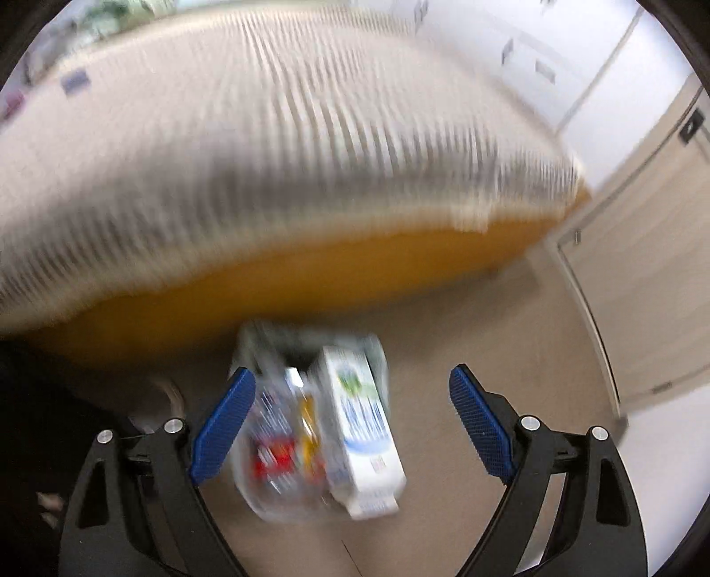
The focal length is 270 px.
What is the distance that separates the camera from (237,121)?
0.172 metres

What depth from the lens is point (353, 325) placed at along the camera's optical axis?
61.0 centimetres

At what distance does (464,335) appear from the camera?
2.216 feet

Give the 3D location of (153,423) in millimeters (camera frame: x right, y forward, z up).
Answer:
(-374, 364, -240)

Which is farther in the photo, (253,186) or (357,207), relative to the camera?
(357,207)

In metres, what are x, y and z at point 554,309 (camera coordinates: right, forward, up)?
(0.760, 0.830, -0.055)

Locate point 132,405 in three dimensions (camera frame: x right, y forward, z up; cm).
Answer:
(-42.9, 36.5, -21.3)

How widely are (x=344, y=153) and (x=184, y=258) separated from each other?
0.593ft

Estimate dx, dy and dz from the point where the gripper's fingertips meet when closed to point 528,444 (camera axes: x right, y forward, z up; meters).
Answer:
(0.052, -0.068, -0.009)

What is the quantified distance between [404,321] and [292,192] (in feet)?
1.575

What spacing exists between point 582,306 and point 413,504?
3.278 feet

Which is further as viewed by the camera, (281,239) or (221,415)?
(281,239)

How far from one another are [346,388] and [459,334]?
16.71 inches

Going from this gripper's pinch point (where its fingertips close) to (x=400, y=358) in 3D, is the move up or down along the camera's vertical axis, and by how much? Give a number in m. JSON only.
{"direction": "down", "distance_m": 0.108}

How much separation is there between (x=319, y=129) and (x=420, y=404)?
56.5cm

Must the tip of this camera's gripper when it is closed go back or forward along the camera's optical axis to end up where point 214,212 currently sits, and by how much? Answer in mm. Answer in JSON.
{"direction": "forward", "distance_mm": 79}

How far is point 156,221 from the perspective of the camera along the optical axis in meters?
0.181

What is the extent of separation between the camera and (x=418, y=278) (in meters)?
0.583

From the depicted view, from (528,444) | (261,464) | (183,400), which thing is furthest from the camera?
(183,400)

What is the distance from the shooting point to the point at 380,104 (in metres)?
0.230

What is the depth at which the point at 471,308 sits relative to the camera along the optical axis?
71.9cm

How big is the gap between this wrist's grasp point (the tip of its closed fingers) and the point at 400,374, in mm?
492

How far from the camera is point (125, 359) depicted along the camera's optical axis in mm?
388

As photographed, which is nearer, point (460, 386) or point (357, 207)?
point (460, 386)

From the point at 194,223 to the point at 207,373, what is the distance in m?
0.390

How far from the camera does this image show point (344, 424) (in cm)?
32.1

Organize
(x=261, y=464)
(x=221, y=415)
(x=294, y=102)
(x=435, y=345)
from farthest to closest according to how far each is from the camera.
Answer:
1. (x=435, y=345)
2. (x=261, y=464)
3. (x=294, y=102)
4. (x=221, y=415)
